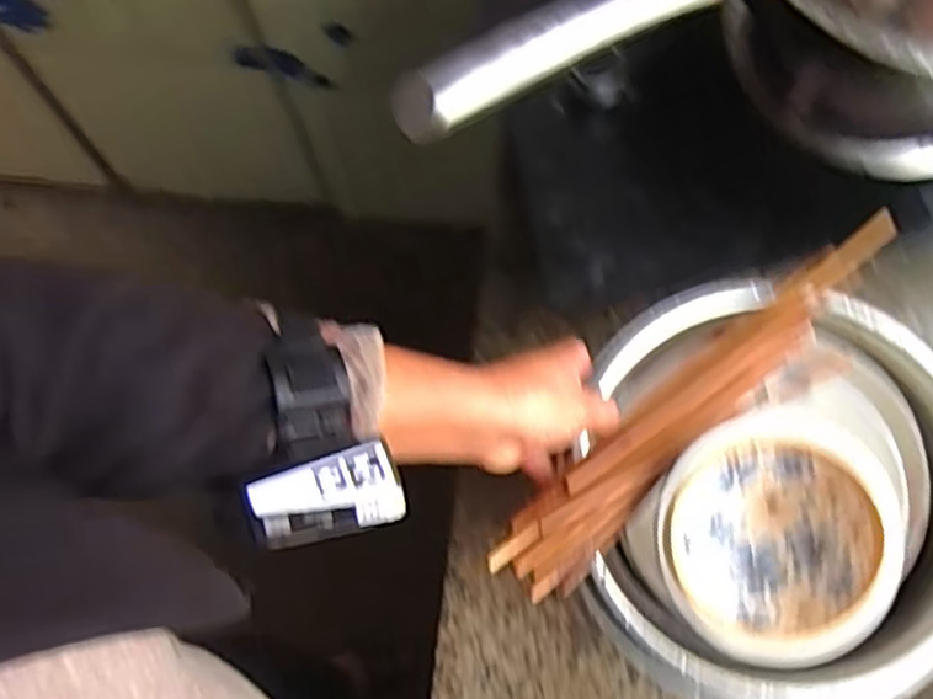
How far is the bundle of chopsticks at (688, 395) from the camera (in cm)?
51.3
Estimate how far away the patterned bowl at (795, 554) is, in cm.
48.8
